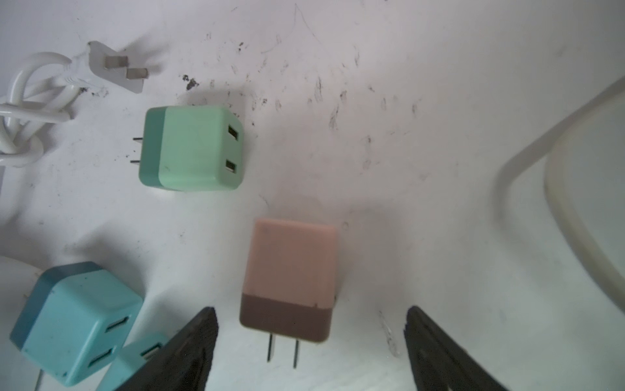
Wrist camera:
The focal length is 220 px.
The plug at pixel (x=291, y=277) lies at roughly 3.8 in from the camera.
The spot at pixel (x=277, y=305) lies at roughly 3.8 in from the camera.
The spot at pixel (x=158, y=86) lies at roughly 6.0 in from the camera.
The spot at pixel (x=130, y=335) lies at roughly 5.1 in from the camera.
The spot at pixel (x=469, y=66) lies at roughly 4.7 in from the camera.
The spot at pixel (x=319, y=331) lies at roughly 3.7 in from the camera.
